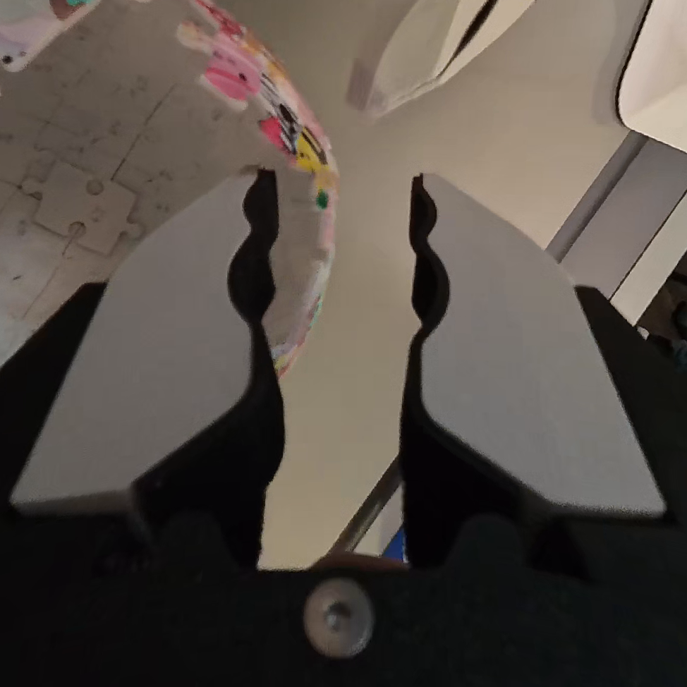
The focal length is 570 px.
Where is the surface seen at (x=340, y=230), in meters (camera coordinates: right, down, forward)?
(-0.002, -0.059, 0.280)

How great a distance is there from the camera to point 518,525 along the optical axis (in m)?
0.07

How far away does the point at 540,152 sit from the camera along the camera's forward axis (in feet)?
1.10

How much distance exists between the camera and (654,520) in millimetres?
66

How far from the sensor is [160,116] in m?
0.10

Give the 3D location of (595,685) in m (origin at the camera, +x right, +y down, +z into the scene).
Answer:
(0.020, 0.026, 0.052)

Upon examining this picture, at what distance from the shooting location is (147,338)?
8.3 centimetres

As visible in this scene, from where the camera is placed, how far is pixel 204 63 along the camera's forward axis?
0.334 feet

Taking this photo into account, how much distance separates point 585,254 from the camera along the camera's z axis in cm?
41.7

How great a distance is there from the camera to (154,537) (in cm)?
7.0

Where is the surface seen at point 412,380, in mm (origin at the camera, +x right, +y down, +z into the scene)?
(9, 4, 79)

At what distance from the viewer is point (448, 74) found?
0.13 metres
